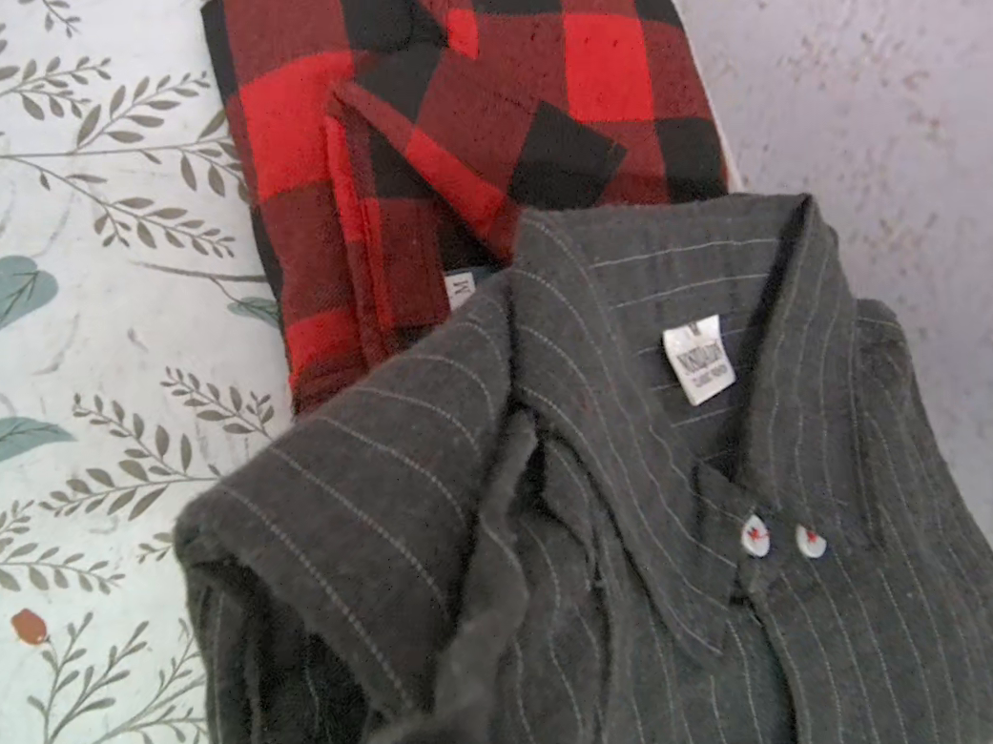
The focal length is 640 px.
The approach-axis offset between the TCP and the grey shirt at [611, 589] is 0.043 metres.
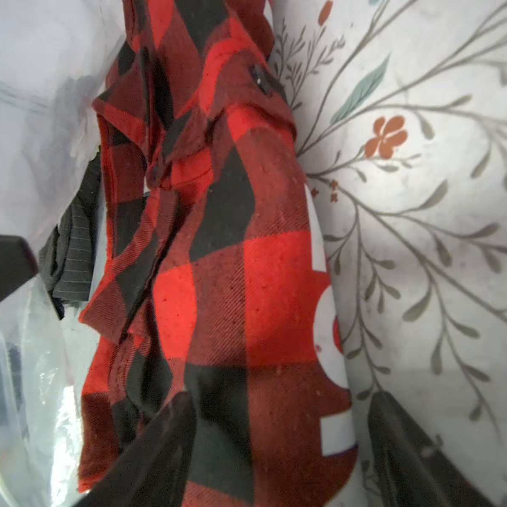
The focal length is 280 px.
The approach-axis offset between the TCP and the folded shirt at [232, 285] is 0.019 metres.
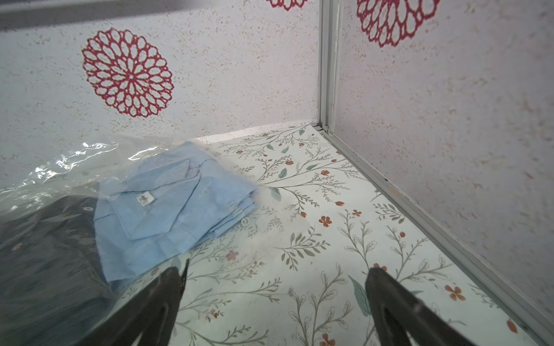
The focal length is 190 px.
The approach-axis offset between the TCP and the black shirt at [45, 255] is 0.102 metres.
